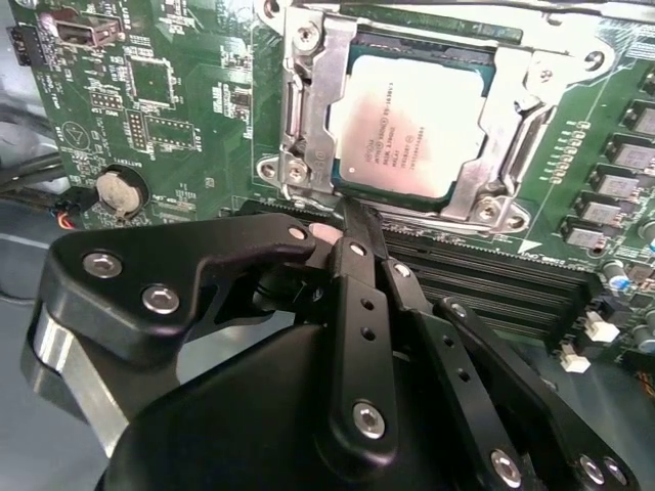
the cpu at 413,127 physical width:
4.6 centimetres
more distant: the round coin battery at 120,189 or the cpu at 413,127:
the round coin battery
